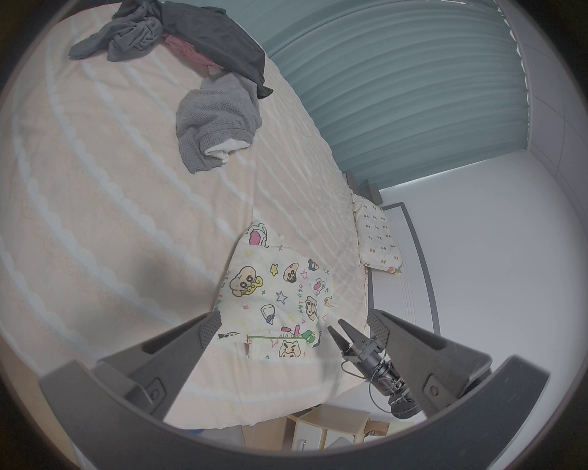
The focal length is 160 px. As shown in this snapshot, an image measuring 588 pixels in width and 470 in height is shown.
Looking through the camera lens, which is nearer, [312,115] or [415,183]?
[312,115]

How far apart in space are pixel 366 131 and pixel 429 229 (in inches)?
40.49

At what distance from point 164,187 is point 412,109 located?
1.736 m

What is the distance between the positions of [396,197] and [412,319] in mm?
1202

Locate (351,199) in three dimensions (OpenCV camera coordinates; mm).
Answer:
(501, -305, 1289)

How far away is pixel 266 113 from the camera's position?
454mm

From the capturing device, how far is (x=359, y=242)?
1.034 m

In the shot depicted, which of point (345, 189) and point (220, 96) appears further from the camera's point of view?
point (345, 189)

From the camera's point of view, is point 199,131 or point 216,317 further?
point 199,131

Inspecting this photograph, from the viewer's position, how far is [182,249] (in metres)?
0.181

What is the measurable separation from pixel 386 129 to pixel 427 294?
4.565 ft

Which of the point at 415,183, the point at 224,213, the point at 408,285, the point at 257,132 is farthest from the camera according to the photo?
the point at 415,183

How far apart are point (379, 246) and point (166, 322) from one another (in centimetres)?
118.0

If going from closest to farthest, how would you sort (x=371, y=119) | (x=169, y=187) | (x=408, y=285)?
(x=169, y=187) < (x=408, y=285) < (x=371, y=119)

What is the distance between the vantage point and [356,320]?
2.280 ft

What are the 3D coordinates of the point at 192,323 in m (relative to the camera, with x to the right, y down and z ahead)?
(-0.051, 0.045, 0.066)

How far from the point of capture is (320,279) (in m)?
0.384

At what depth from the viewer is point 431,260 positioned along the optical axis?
0.935 m

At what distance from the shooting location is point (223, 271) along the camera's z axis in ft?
0.737

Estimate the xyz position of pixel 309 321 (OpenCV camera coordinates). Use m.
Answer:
(0.032, 0.162, 0.276)

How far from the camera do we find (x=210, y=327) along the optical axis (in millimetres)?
79

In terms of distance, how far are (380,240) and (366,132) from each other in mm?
988

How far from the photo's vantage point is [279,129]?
498 millimetres
